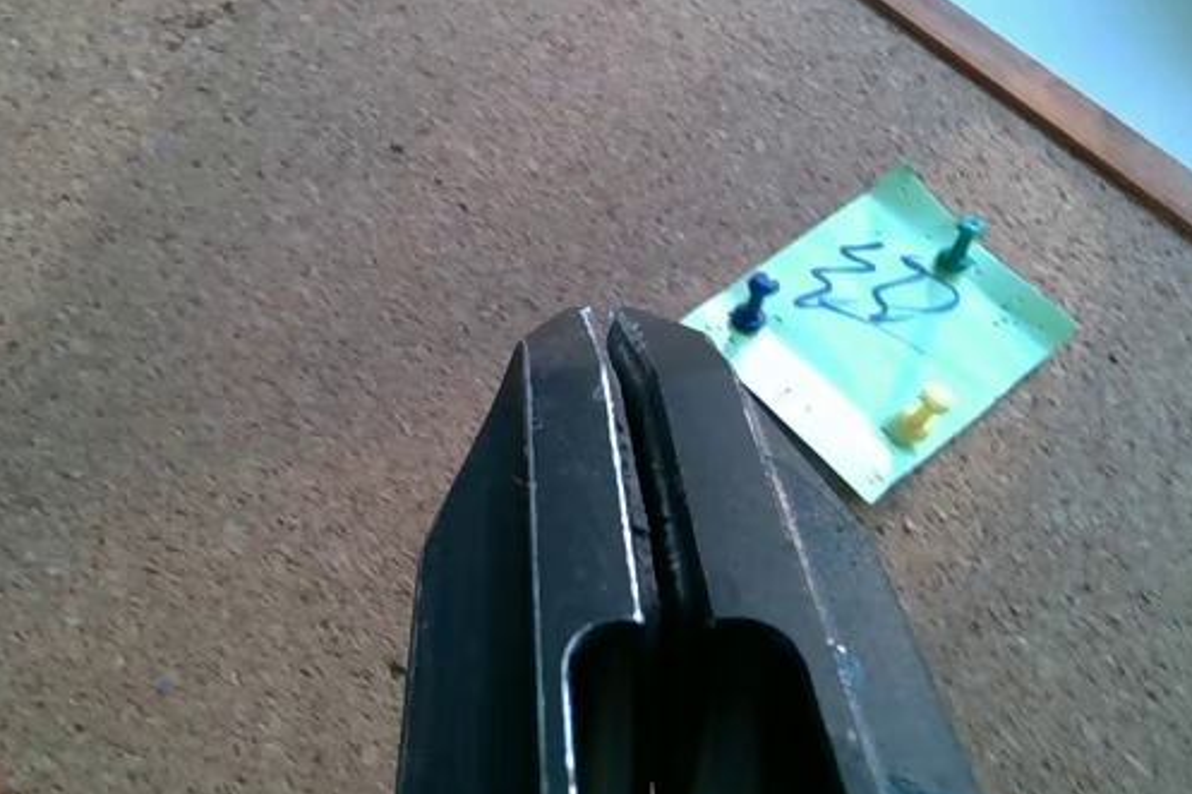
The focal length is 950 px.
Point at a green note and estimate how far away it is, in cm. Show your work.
Position in the image: (883, 327)
Opposite edges: (802, 235), (970, 425)
Apparent size = sqrt((970 - 802)**2 + (425 - 235)**2) = 254 px
Real size ~ 5.4 cm
Distance from the camera = focal length * real size / apparent size = 950 * 5.4 / 254 = 20.2 cm
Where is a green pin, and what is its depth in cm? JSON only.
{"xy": [960, 238], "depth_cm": 21.5}
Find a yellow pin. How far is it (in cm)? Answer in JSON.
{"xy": [919, 413], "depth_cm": 19.4}
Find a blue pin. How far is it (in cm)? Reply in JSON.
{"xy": [751, 305], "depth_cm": 20.0}
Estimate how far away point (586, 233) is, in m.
0.212
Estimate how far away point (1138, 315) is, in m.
0.214
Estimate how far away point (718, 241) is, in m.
0.214
